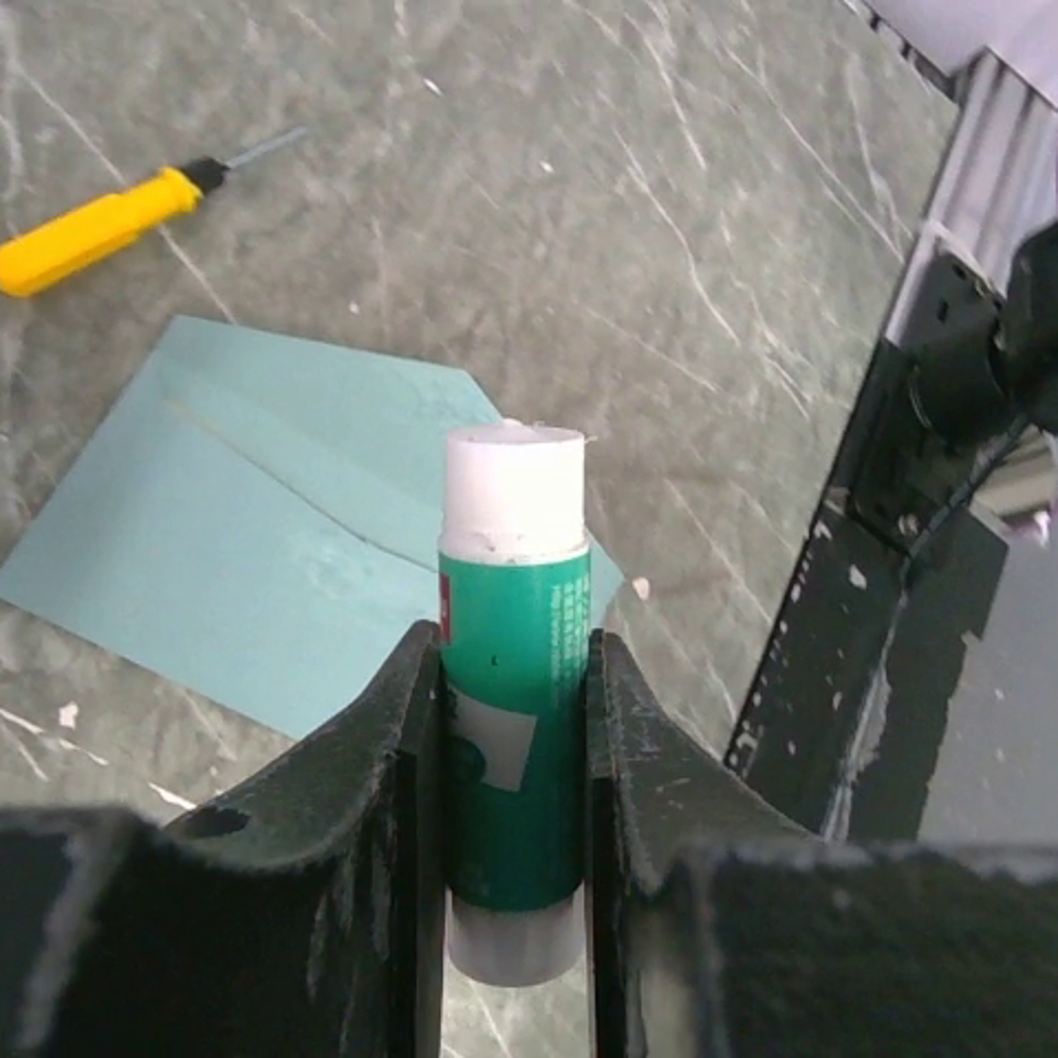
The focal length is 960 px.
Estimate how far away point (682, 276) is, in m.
0.505
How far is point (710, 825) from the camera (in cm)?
7.6
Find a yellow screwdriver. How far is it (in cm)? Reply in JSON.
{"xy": [73, 241], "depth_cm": 36.1}
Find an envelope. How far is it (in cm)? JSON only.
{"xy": [223, 552], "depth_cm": 37.2}
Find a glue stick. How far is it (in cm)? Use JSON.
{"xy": [514, 545], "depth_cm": 11.5}
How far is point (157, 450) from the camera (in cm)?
37.1
